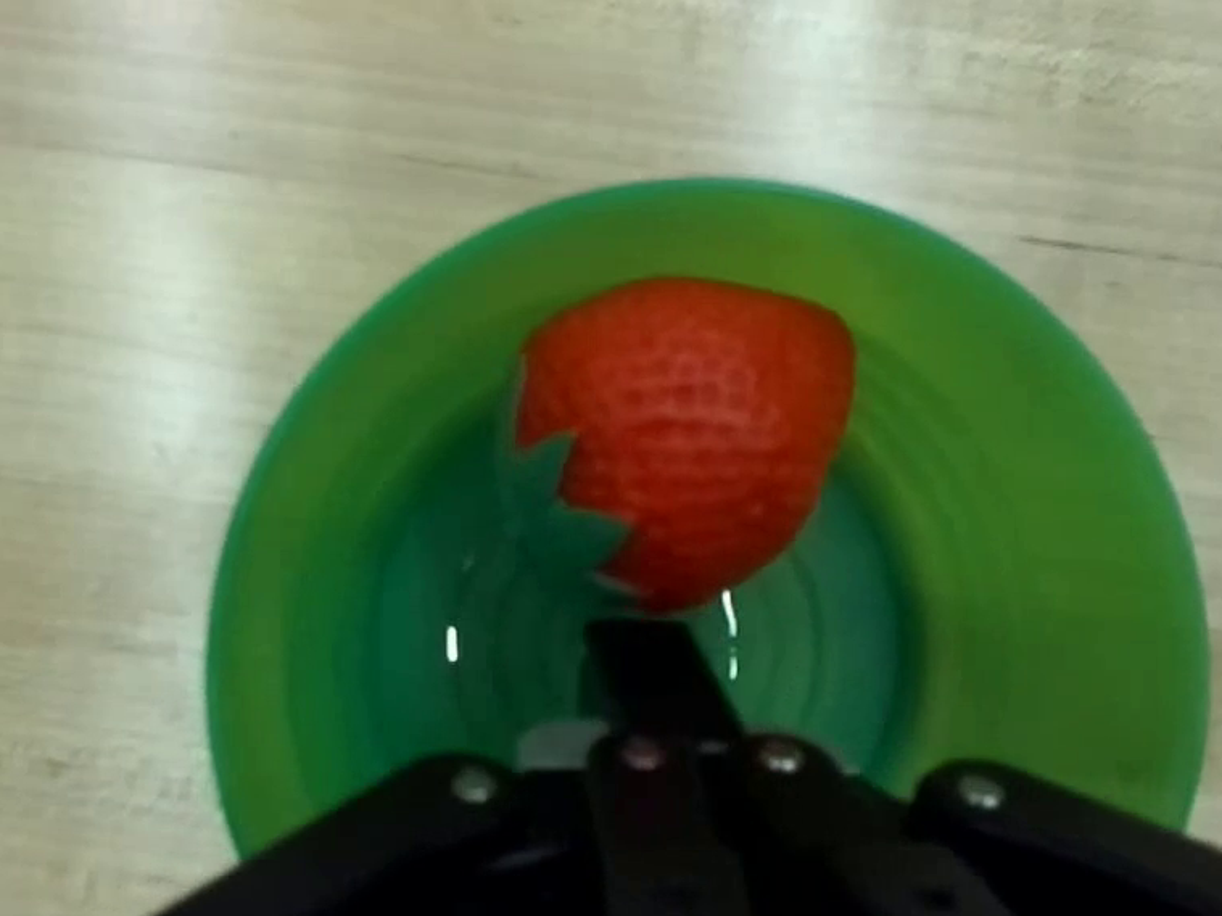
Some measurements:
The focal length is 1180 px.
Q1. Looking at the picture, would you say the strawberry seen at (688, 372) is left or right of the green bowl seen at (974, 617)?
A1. left

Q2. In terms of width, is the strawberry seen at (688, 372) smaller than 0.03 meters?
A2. nope

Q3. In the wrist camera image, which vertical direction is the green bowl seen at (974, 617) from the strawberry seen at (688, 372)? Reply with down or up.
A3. down

